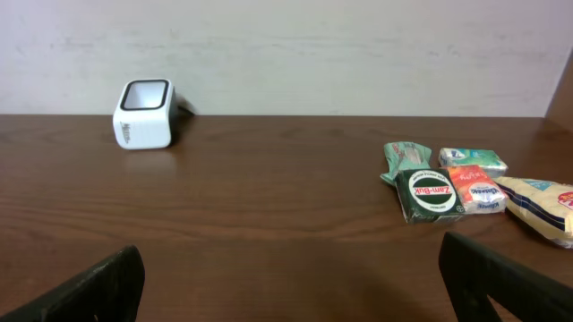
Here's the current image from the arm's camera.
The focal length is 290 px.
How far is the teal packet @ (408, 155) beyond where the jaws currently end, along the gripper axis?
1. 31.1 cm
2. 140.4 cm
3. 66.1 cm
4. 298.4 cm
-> 1
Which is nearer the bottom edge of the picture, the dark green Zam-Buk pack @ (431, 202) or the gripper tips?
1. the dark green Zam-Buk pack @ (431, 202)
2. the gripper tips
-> 2
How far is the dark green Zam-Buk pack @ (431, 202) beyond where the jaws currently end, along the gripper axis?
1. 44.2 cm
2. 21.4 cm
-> 2
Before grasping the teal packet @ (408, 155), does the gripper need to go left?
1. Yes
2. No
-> 2
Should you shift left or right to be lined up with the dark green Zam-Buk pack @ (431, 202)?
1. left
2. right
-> 2
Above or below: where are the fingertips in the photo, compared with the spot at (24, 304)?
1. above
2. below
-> 1
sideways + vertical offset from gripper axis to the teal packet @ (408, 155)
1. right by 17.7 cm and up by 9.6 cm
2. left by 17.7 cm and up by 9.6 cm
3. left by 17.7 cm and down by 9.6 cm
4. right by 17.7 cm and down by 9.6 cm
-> 4
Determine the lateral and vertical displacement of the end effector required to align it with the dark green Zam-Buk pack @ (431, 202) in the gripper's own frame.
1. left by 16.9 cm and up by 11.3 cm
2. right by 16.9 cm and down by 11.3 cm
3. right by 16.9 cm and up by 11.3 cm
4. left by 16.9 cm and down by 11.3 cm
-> 2
